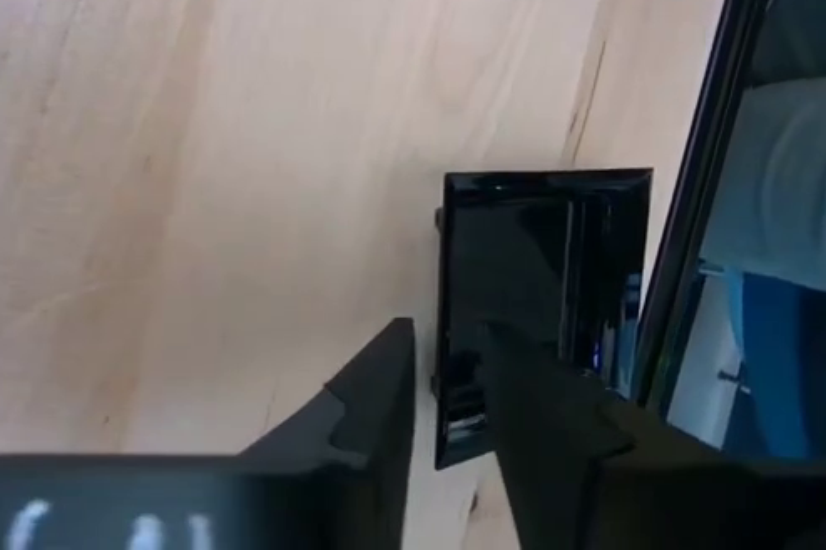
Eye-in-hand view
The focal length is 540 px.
<question>With sorted(objs, key=lambda o: -o.x), would the square glossy black plate at pixel (540, 266) appear before or after a detection at the image's centre column?</question>
<answer>before</answer>
<question>Which border of the frame, right or left, lies nearest the square glossy black plate at pixel (540, 266)?</question>
<answer>right</answer>
